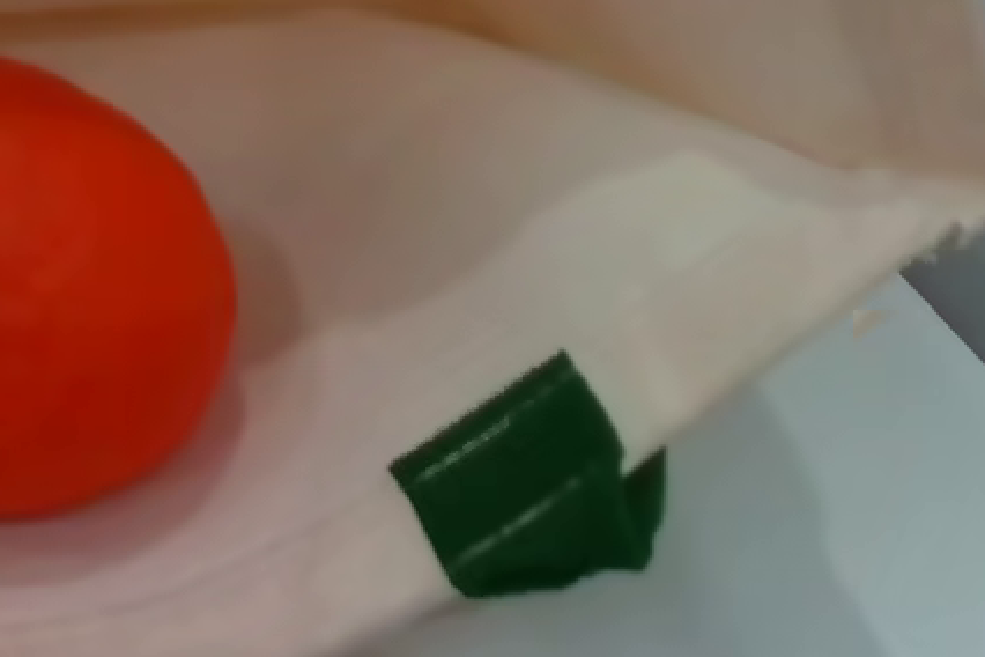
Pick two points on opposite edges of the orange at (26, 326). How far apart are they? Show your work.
Actual size: about 8.3 cm
Edge pixels: (26, 65), (26, 517)
Apparent size = 517 - 65 = 452 px
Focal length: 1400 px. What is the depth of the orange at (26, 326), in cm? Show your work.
Depth = focal length * actual size / apparent size = 1400 * 8.3 / 452 = 25.7 cm
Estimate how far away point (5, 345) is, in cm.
23.8
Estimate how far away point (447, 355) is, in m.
0.298
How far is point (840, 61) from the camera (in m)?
0.262
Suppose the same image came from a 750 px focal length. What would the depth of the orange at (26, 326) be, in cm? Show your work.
Depth = focal length * actual size / apparent size = 750 * 8.3 / 452 = 13.8 cm
